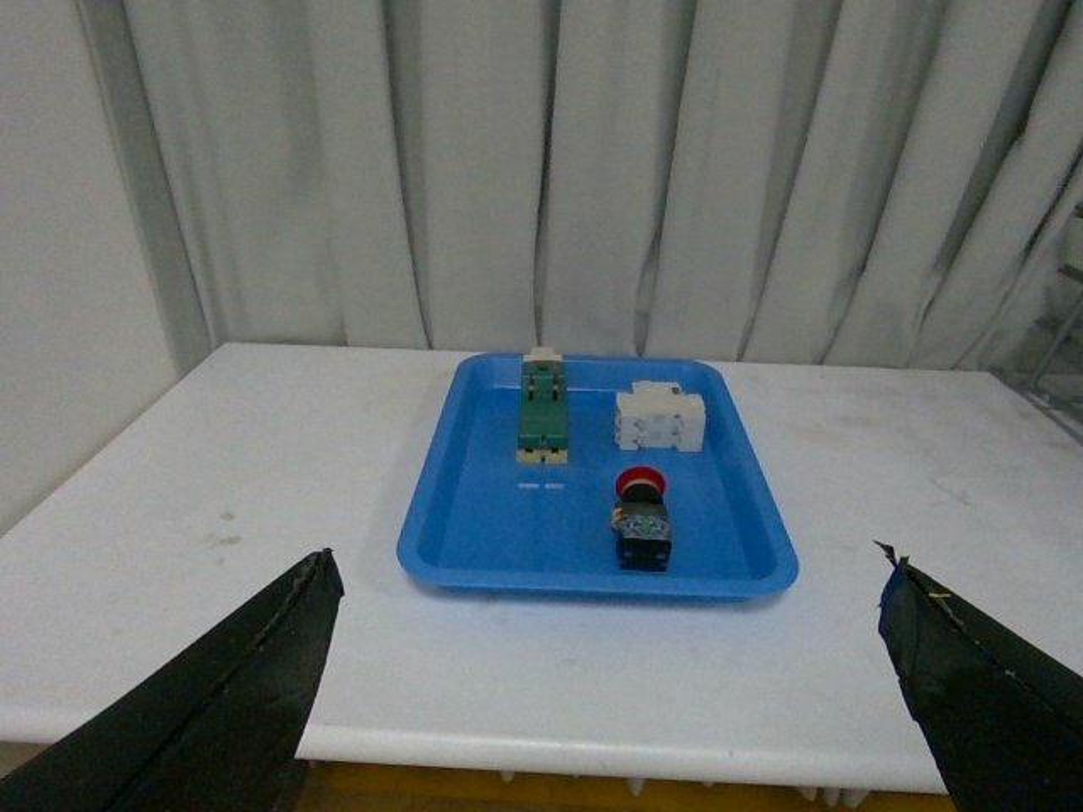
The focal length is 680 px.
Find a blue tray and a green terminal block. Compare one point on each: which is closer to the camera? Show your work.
Blue tray: at (498, 523), depth ≈ 50.5 cm
Green terminal block: at (544, 401), depth ≈ 60.3 cm
Comparison: 50.5 < 60.3
Closer: blue tray
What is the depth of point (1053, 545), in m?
0.498
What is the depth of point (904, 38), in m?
0.561
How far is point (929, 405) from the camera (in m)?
0.677
